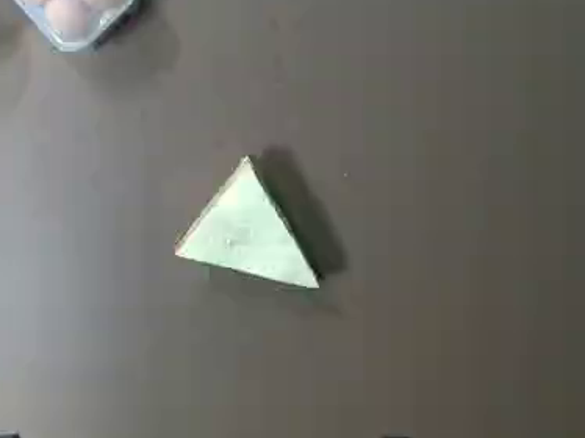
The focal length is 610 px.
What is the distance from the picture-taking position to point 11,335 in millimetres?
631

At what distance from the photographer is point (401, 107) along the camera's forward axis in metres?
0.637

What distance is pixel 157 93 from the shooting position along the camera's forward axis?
0.619m

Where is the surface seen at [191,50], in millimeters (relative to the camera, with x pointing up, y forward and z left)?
(172, 618, 104)

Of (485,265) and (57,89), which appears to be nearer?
(57,89)

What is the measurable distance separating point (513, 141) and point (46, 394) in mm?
568

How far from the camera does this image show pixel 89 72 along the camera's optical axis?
24.11 inches

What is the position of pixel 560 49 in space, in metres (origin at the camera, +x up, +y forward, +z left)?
(0.172, 0.641, -0.271)

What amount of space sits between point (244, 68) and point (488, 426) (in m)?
0.466

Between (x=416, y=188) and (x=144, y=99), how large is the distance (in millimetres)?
298

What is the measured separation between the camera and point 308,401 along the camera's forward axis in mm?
659

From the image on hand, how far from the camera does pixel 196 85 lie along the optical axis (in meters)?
0.621

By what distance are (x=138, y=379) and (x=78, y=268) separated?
137 millimetres

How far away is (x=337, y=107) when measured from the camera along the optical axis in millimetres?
633

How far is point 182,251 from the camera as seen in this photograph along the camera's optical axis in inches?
23.16

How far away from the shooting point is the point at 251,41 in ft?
2.036

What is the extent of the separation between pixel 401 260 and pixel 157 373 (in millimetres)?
289

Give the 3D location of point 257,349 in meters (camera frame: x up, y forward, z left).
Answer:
(-0.141, 0.651, 0.039)

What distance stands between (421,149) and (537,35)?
0.531 feet

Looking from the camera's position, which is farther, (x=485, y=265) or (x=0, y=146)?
(x=485, y=265)
